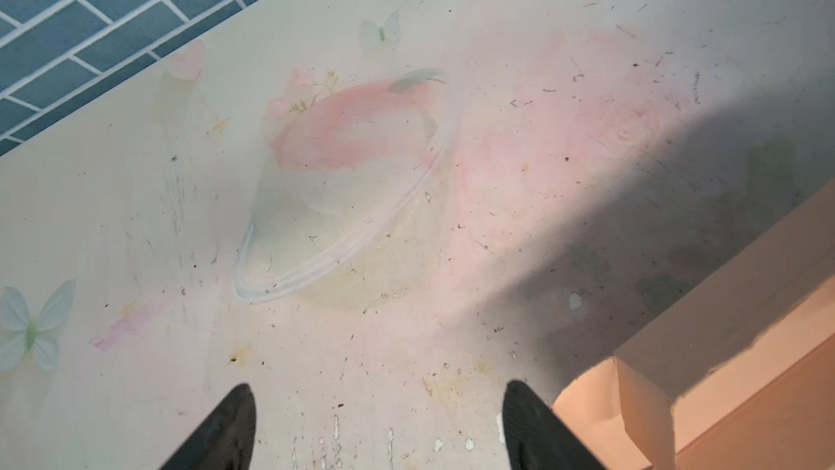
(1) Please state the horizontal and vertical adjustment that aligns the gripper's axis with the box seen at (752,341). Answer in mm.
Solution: Right 166 mm, then down 32 mm
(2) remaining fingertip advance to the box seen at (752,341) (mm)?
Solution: 46 mm
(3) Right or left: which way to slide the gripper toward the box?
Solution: Right
